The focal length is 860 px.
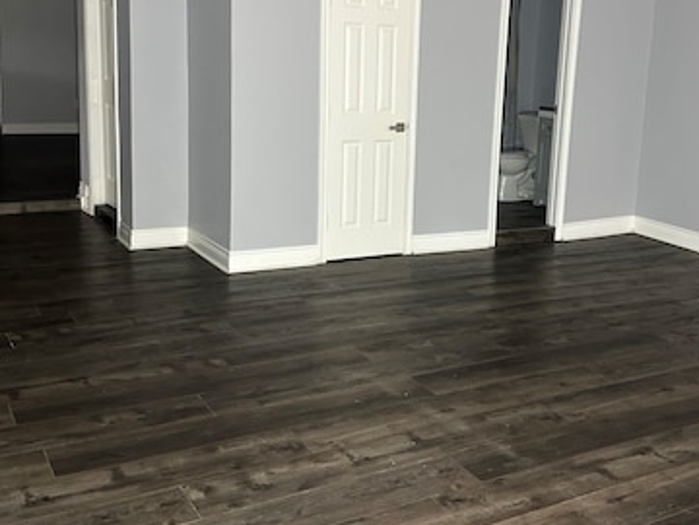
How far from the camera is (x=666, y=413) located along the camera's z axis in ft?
11.4

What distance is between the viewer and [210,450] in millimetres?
3166

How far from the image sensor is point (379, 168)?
5.75 m

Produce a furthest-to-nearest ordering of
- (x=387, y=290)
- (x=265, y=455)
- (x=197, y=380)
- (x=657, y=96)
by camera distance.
(x=657, y=96)
(x=387, y=290)
(x=197, y=380)
(x=265, y=455)

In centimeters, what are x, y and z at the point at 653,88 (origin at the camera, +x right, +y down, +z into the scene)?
(240, -137, 651)

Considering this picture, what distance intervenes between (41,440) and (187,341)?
110cm

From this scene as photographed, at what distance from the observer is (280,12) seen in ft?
16.9

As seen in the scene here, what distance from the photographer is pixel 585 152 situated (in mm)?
6486

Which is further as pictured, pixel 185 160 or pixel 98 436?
pixel 185 160

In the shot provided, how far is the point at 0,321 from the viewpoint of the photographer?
449 centimetres

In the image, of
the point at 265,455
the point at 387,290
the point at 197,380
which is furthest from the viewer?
the point at 387,290

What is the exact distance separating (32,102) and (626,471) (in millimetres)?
10400

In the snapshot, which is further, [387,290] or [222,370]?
[387,290]

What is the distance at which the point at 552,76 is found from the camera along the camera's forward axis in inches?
318

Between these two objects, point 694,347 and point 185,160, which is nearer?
point 694,347

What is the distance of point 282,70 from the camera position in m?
5.25

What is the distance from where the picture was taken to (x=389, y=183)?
5814 millimetres

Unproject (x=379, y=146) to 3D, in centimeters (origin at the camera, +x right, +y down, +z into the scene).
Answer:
(20, -78, 571)

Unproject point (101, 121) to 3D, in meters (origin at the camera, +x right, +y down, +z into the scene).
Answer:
(-1.85, -1.06, 6.59)

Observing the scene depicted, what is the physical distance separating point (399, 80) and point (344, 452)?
10.3ft

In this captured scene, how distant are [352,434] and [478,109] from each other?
10.9ft

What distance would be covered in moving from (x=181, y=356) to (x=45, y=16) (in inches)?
343

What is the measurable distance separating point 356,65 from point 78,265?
7.02 feet
